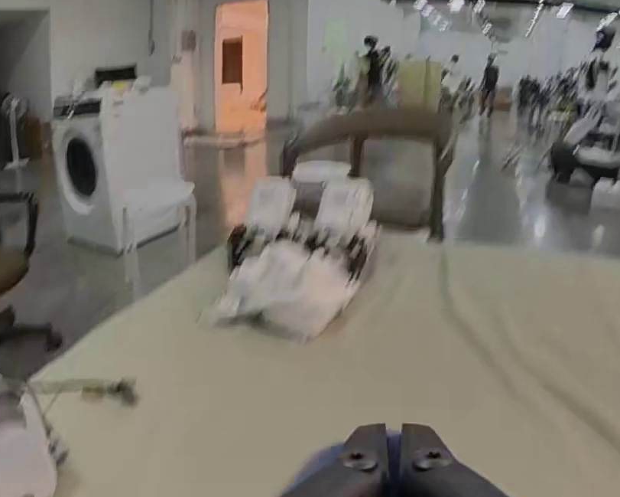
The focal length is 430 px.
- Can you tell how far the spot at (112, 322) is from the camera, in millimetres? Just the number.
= 767
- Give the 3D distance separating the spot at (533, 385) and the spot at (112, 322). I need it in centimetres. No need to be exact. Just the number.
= 72
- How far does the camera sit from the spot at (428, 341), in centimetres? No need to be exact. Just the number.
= 66
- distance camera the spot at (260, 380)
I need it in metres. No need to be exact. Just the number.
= 0.60
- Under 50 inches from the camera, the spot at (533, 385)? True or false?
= true
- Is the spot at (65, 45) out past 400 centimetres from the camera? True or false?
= true
